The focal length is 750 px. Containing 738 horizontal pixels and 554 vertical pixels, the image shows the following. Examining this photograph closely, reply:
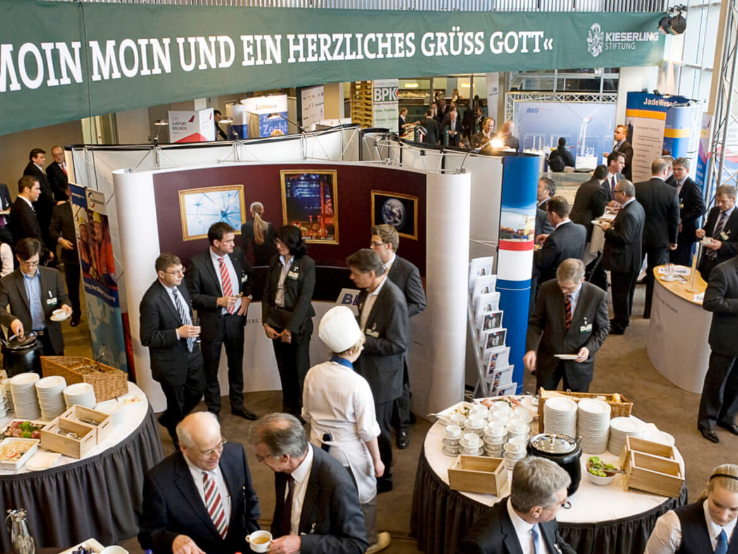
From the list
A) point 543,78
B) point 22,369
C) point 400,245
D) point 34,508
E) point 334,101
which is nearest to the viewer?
point 34,508

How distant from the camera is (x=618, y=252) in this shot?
806cm

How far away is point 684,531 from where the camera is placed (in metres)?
2.96

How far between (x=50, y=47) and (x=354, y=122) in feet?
35.9

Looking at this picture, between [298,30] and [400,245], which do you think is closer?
[400,245]

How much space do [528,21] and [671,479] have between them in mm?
10021

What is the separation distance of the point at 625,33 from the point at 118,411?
1276cm

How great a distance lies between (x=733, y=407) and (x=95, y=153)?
5.82 m

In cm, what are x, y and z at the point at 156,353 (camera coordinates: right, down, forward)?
(-162, 58, 565)

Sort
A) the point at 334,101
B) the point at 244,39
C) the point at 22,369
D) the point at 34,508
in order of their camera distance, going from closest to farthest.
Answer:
the point at 34,508
the point at 22,369
the point at 244,39
the point at 334,101

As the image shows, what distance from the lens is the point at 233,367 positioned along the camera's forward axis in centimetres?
651

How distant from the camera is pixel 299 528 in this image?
317 centimetres

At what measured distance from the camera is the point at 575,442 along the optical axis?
152 inches

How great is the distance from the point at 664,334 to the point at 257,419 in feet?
13.3

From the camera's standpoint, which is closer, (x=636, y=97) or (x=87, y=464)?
(x=87, y=464)

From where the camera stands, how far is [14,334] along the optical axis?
534 cm

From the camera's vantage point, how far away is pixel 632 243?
7972 millimetres

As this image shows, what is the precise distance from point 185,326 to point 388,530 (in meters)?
2.13

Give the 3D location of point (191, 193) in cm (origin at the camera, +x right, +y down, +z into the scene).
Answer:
(-149, -69, 632)

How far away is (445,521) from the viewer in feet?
12.6

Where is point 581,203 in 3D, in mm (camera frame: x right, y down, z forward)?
(2413, -828, 8740)

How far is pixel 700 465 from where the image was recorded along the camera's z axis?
5722 mm

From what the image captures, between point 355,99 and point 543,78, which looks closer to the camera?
point 355,99
